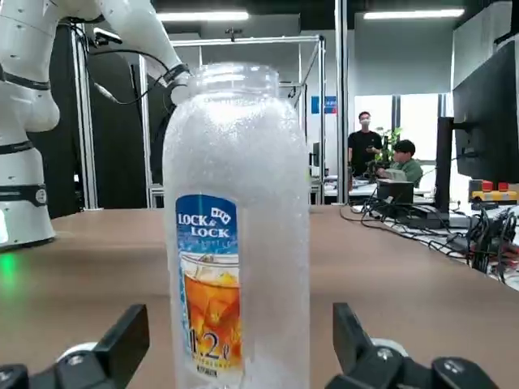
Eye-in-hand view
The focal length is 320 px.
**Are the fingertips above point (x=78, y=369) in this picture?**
Yes

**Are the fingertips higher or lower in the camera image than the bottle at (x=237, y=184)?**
Lower

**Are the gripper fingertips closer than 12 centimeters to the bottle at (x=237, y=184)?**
Yes

